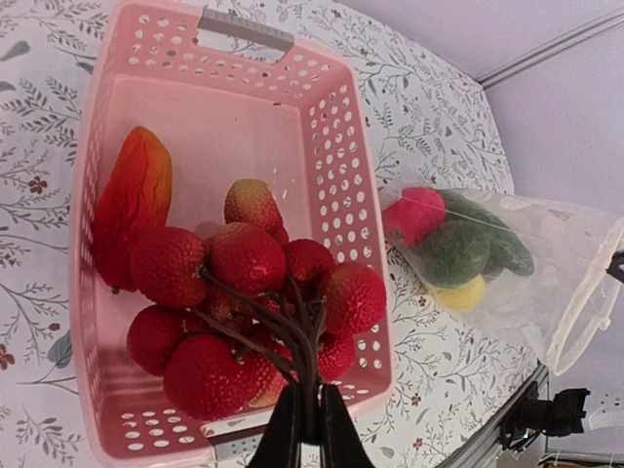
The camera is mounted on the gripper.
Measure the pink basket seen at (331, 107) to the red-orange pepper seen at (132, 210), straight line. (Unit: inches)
I'd say 8 in.

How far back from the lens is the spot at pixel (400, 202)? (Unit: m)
0.36 m, roughly.

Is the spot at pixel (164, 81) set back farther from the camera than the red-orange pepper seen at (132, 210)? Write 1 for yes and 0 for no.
1

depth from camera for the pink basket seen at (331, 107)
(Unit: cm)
Estimated at 29 cm.

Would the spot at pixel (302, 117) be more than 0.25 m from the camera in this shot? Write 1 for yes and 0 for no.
1

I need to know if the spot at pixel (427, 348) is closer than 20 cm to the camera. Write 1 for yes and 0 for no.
0

